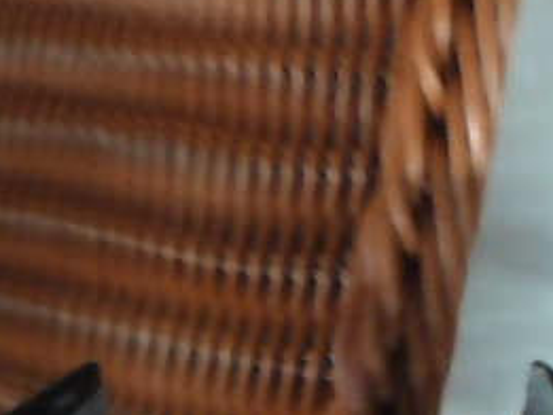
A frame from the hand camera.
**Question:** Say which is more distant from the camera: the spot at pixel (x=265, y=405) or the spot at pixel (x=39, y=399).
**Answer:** Looking at the spot at pixel (x=265, y=405) and the spot at pixel (x=39, y=399), the one further back is the spot at pixel (x=265, y=405).

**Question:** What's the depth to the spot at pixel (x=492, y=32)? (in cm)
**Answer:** Relative to the camera, the spot at pixel (x=492, y=32) sits at a depth of 14.9 centimeters.

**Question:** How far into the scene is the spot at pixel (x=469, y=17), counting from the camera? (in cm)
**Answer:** The photo places the spot at pixel (x=469, y=17) at a depth of 14.7 centimeters.

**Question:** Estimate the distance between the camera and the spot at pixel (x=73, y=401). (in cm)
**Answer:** The distance between the lens and the spot at pixel (x=73, y=401) is 11.6 centimeters.

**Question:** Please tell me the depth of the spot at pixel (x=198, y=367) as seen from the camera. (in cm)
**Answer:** Relative to the camera, the spot at pixel (x=198, y=367) sits at a depth of 21.3 centimeters.

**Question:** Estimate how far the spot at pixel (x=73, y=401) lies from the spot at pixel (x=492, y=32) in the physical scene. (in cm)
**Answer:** Between the spot at pixel (x=492, y=32) and the spot at pixel (x=73, y=401), the distance is 8.4 centimeters.

